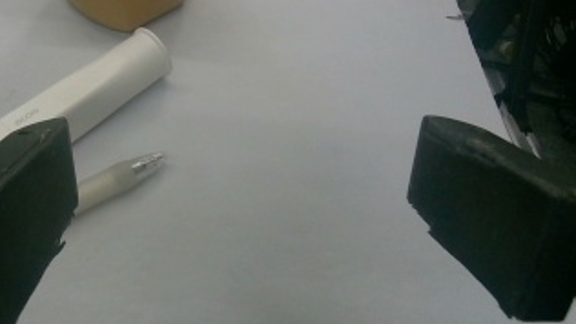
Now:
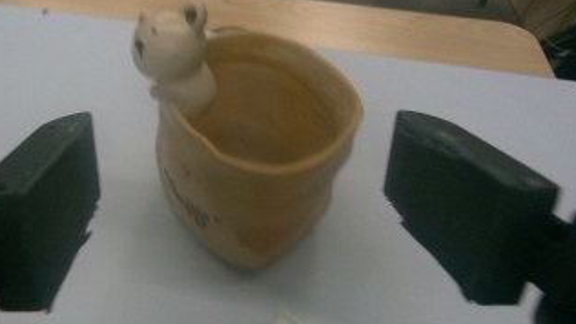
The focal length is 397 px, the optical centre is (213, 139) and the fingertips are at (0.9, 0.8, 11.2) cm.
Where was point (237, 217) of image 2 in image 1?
out of view
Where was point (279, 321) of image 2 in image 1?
[135, 33]
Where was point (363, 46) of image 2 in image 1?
out of view
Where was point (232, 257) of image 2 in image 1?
[108, 19]
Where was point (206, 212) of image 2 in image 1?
out of view
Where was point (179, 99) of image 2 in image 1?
out of view
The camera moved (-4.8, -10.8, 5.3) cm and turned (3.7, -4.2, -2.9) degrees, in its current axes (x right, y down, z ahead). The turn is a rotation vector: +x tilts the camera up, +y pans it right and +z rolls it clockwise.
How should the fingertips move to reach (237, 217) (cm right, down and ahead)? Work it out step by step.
Match in image 1: out of view, so can't triangulate
Depth ≈ 15.6 cm
Right of the camera = (x - centre x) × depth / focal length = (237 - 213) × 15.6 / 397 = 0.9 cm
Down from the camera = (y - centre y) × depth / focal length = (217 - 139) × 15.6 / 397 = 3.1 cm
Offset = (right, down, depth) - fingertips = (0.9, 3.1, 15.6) - (0.9, 0.8, 11.2) = (0.0, 2.3, 4.4) cm
Would closing now pinch that exact spot? no
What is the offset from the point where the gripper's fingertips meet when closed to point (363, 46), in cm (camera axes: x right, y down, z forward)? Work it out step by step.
Match in image 1: out of view, so can't triangulate
Depth ≈ 32.1 cm
Right of the camera = (x - centre x) × depth / focal length = (363 - 213) × 32.1 / 397 = 12.1 cm
Down from the camera = (y - centre y) × depth / focal length = (46 - 139) × 32.1 / 397 = -7.5 cm
Offset = (right, down, depth) - fingertips = (12.1, -7.5, 32.1) - (0.9, 0.8, 11.2) = (11.2, -8.3, 20.9) cm
Would closing now pinch that exact spot? no
